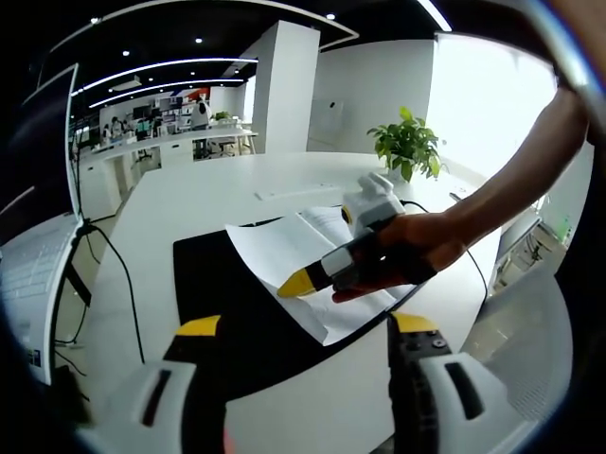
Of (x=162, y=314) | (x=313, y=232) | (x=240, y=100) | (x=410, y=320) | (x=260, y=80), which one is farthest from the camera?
(x=240, y=100)

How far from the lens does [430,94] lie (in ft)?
5.835

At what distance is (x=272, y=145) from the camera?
2.813m

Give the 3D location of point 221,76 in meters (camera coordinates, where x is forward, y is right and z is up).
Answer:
(5.113, -3.003, 5.361)

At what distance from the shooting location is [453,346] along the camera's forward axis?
198 millimetres

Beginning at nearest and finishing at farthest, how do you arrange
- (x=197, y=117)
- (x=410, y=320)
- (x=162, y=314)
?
1. (x=410, y=320)
2. (x=162, y=314)
3. (x=197, y=117)

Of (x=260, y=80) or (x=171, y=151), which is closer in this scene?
(x=171, y=151)

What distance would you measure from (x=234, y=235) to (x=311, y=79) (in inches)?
122.09

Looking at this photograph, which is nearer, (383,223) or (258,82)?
(383,223)

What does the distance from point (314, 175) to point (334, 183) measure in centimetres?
10.9

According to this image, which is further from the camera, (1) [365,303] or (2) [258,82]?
(2) [258,82]

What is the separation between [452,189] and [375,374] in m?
1.258

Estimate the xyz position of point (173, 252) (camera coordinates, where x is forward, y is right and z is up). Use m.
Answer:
(0.326, -0.257, -0.049)

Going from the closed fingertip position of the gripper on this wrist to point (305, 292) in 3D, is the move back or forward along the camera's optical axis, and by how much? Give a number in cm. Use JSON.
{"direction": "forward", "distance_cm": 12.3}

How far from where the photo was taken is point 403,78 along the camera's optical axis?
1.970 m

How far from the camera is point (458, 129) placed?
1661 millimetres

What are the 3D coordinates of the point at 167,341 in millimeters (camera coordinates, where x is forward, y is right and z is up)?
(179, -179, -149)

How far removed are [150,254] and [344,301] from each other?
1.212 ft

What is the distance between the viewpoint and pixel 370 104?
2530mm

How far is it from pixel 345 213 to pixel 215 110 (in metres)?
7.658

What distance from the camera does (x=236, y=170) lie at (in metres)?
0.777

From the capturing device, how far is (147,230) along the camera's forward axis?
370 millimetres

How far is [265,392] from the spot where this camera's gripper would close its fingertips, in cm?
13.5

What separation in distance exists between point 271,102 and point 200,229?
2693 mm

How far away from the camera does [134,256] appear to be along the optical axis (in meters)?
0.292

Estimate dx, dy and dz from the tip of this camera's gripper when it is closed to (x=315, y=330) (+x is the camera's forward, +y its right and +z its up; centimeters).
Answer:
(11.7, 1.0, -7.5)

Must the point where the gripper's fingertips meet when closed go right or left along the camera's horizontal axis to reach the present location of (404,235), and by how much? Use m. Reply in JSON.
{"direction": "right", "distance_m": 0.106}
